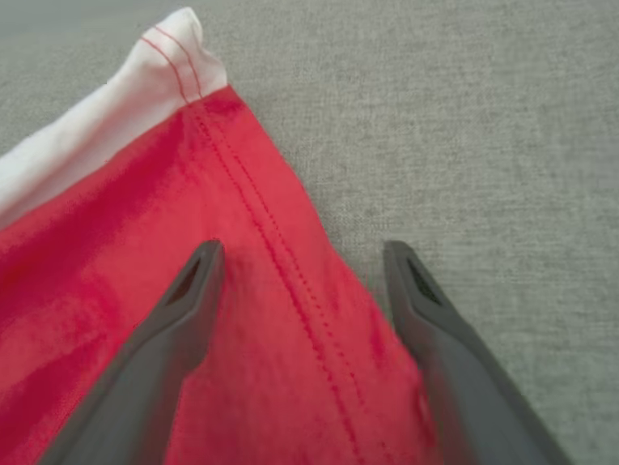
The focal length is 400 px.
> Find the red fabric and give the pixel. It may not be in the frame, in which case answer 'unknown'.
(x=94, y=317)
